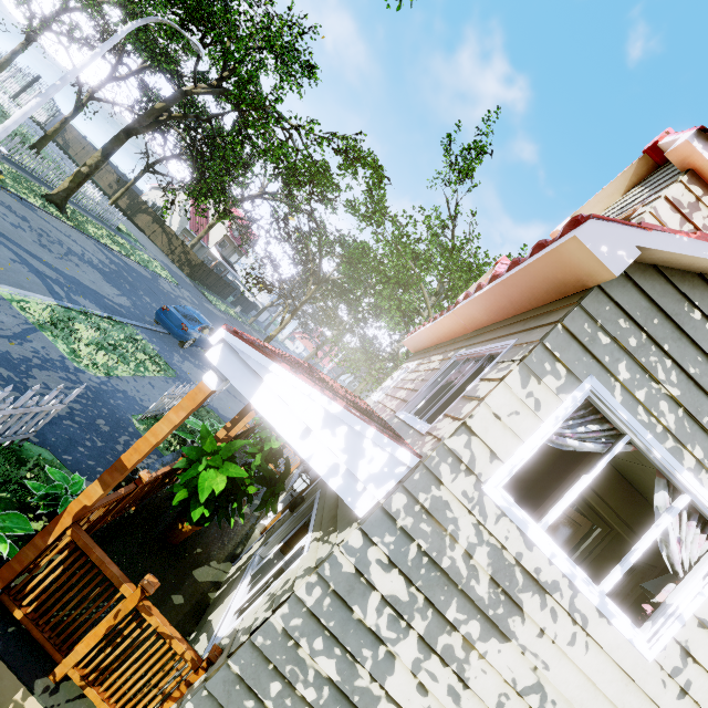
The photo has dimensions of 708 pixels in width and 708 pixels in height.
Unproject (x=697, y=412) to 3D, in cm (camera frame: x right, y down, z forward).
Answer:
(304, 51, 314)

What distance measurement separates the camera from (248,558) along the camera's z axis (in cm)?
547

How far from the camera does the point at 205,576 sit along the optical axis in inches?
207

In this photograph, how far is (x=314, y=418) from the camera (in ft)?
10.00

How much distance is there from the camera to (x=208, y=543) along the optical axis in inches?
232

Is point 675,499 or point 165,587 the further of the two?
point 165,587

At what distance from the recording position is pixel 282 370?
10.0 ft

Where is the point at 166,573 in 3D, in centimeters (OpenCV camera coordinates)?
(-252, 295, 475)

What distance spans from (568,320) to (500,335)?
3.91ft

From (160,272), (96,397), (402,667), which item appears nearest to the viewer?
(402,667)

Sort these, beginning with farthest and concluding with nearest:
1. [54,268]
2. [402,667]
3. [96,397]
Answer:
1. [54,268]
2. [96,397]
3. [402,667]

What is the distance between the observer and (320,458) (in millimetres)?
3043

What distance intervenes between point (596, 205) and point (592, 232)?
3.52 metres

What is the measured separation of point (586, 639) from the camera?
2979 millimetres

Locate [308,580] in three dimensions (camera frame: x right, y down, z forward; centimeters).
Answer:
(-38, 188, 294)

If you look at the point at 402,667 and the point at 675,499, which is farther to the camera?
the point at 675,499

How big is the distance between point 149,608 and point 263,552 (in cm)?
233

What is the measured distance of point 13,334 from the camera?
6953mm

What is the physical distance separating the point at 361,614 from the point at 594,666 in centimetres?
200

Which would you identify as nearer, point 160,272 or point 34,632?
point 34,632

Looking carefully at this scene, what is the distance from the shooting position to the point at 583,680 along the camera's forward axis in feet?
9.69

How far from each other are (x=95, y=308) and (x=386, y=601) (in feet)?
41.4

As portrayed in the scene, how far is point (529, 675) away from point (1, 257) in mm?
13234
